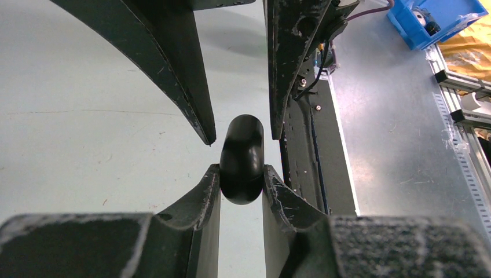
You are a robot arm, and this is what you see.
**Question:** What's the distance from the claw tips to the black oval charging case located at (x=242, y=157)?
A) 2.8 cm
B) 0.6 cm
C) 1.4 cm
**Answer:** A

